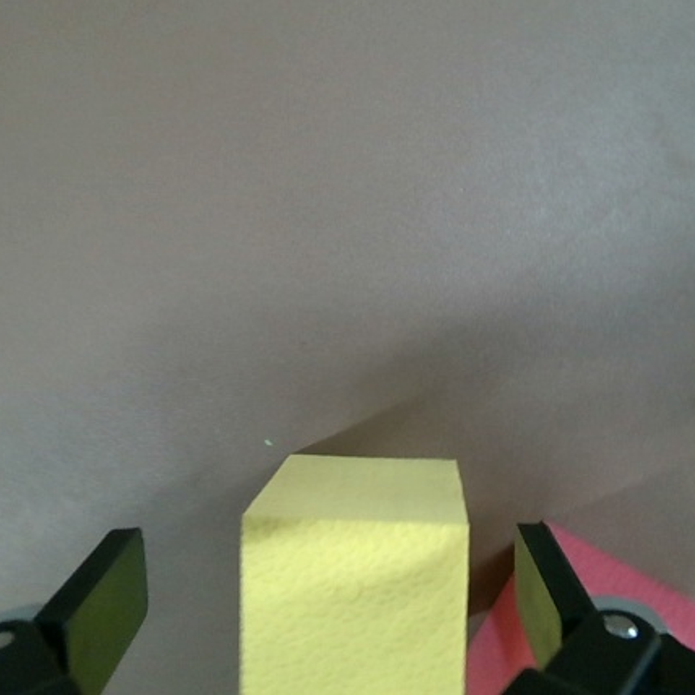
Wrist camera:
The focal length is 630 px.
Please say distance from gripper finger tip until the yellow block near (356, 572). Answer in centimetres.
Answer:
1.3
